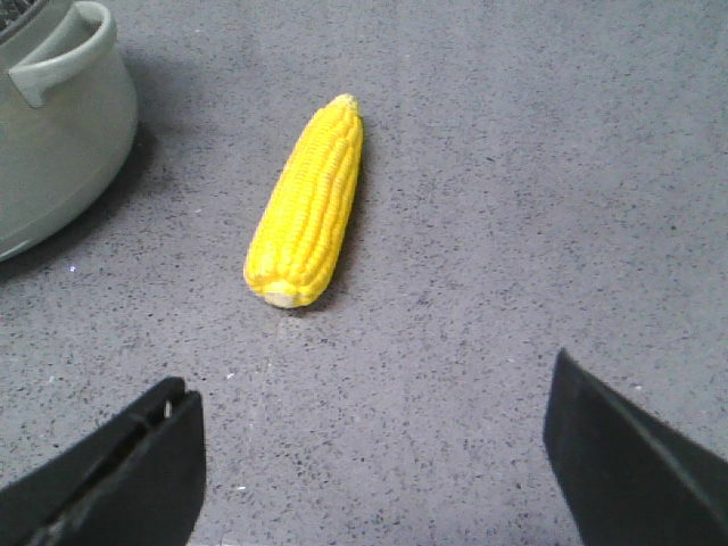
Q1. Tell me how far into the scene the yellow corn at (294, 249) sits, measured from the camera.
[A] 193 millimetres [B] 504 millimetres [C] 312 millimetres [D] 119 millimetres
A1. [C] 312 millimetres

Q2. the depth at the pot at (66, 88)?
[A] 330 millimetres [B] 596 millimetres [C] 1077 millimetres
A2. [A] 330 millimetres

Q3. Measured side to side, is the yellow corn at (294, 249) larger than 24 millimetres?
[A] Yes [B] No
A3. [A] Yes

